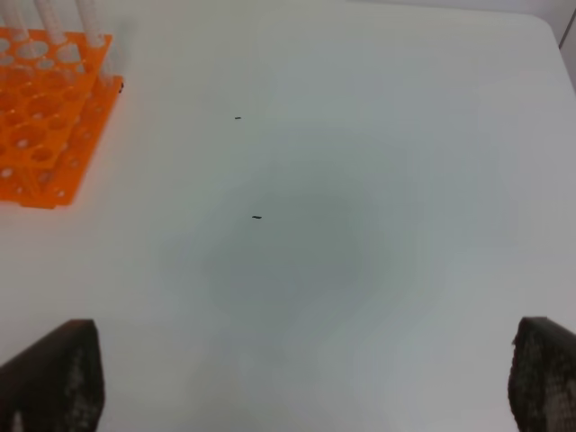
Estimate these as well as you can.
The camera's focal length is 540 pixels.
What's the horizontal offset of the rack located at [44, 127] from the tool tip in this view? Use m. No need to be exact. 0.19 metres to the left
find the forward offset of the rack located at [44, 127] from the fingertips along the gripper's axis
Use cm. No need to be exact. 31 centimetres
